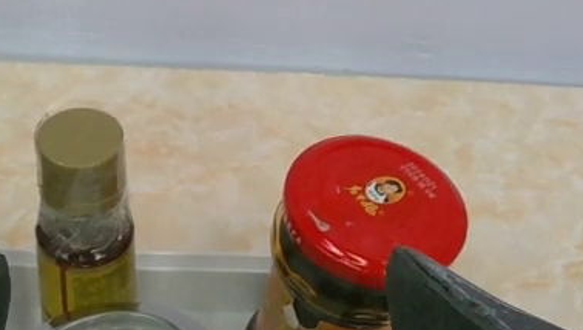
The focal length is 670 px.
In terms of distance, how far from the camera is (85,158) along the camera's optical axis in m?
0.21

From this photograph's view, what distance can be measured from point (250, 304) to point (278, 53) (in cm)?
23.5

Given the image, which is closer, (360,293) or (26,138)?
(360,293)

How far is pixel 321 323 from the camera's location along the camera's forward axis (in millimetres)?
251

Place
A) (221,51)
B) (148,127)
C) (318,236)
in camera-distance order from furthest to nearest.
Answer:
(221,51) → (148,127) → (318,236)

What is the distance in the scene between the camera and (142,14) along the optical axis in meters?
0.48

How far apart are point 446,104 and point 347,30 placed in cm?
9.3

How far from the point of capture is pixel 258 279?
333mm

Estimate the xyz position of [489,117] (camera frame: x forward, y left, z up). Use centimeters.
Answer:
(51.4, -14.5, 3.5)

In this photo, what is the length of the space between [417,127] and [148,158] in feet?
0.64

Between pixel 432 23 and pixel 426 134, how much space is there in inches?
3.66

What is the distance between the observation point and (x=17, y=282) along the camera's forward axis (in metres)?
0.31

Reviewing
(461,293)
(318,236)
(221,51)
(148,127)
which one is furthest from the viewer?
(221,51)

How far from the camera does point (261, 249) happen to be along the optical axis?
0.39 meters

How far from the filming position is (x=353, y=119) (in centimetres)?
48.5

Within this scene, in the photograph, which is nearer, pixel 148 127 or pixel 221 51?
pixel 148 127

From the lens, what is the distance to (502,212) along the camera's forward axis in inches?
17.66

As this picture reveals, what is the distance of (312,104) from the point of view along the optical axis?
0.49 meters

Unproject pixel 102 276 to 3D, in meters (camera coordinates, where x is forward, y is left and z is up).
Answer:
(0.242, 0.070, -0.042)

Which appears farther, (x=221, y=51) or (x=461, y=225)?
(x=221, y=51)

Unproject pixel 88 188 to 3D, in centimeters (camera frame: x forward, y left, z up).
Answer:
(21.0, 6.6, -0.8)

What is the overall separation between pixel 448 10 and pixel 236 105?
0.18 meters

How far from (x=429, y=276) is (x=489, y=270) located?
0.30 meters
